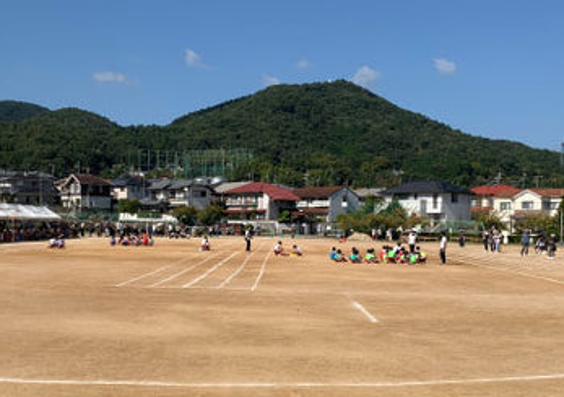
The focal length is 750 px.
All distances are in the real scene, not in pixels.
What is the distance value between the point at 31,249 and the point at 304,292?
3614cm

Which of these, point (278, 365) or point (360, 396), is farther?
point (278, 365)

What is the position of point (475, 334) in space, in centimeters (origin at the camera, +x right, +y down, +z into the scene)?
(420, 298, 1682)

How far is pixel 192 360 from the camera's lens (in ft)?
41.0

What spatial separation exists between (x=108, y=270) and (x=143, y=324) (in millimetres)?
18537

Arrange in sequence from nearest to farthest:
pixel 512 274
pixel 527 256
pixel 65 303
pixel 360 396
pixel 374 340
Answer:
pixel 360 396, pixel 374 340, pixel 65 303, pixel 512 274, pixel 527 256

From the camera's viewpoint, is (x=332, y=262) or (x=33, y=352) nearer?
(x=33, y=352)

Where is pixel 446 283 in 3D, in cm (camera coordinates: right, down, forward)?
(674, 356, 3179)

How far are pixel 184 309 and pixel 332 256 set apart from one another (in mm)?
28338

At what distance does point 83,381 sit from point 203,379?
177 centimetres

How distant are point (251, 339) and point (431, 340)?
371cm

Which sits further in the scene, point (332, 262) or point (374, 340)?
point (332, 262)

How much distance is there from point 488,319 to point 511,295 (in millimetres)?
7889

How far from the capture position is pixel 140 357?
12597mm

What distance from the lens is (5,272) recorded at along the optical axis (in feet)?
103

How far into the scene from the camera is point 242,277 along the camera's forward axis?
3263 cm

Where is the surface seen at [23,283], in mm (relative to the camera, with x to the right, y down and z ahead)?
(-9329, 3081, 26162)

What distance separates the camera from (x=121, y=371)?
1125 cm

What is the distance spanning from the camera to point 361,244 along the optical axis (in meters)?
79.1

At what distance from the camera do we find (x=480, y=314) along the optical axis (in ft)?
67.7

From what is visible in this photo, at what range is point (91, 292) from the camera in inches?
944

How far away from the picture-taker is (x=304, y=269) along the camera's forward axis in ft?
129

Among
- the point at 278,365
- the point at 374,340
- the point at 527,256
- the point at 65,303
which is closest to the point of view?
the point at 278,365
